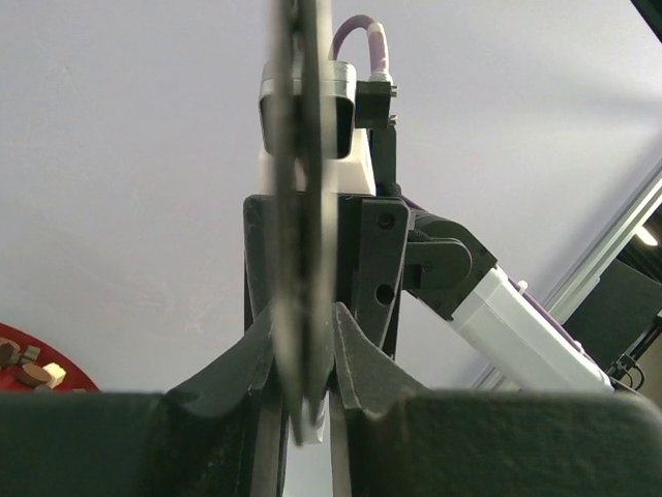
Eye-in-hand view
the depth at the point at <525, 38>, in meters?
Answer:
About 0.67 meters from the camera.
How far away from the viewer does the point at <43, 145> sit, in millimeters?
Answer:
Looks like 576 millimeters.
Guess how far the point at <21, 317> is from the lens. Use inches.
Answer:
Its depth is about 23 inches.
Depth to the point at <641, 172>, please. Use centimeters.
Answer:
Estimated at 78 centimeters.
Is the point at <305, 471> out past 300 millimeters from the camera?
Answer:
Yes.
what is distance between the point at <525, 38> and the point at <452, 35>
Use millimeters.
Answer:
Straight line: 117 millimeters.
